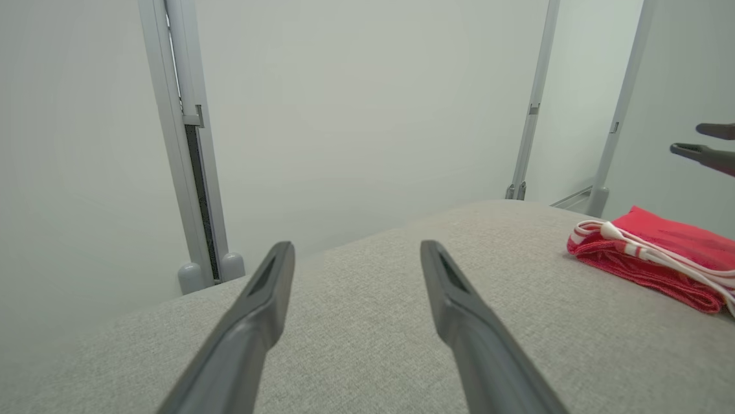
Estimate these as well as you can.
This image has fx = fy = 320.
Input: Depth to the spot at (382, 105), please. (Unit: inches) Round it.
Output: I'd estimate 27 in.
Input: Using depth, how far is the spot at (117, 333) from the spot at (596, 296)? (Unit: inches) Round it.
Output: That's roughly 15 in.
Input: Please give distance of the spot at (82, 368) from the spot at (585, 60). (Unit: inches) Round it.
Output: Approximately 58 in.
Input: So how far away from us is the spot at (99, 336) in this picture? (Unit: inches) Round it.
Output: That's 9 in.
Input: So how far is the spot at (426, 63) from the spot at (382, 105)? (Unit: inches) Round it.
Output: Best guess: 6 in.
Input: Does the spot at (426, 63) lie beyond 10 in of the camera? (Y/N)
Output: Y
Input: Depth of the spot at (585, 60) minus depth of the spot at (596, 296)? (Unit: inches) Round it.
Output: 34 in.
